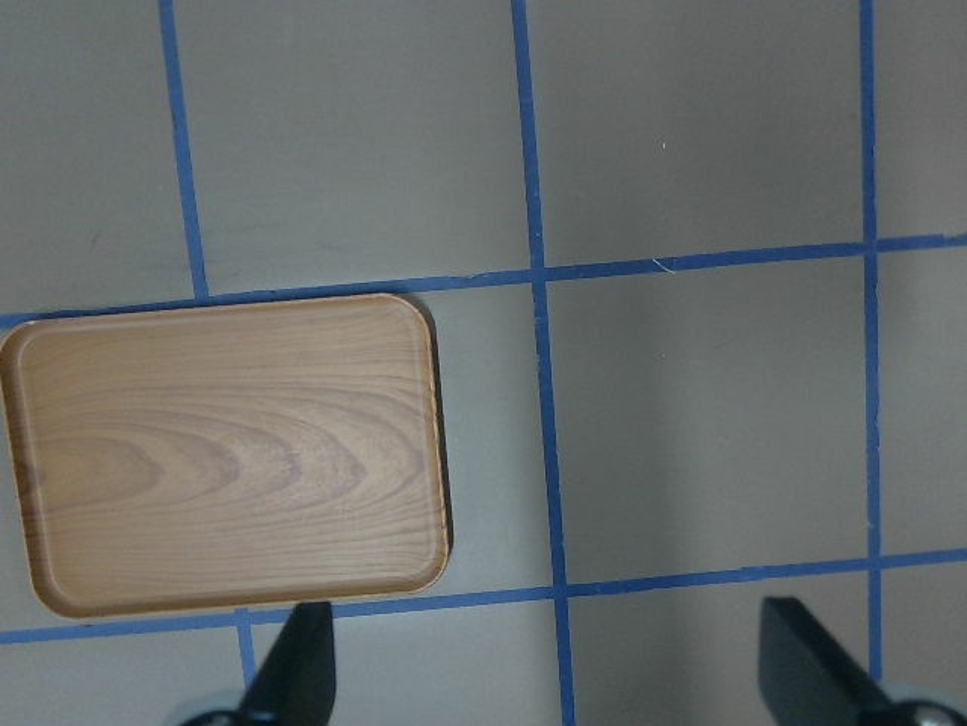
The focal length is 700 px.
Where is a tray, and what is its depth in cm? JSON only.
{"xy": [228, 454], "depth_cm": 51.7}
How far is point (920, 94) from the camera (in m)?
0.499
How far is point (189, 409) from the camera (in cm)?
51.2
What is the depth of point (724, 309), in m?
0.514
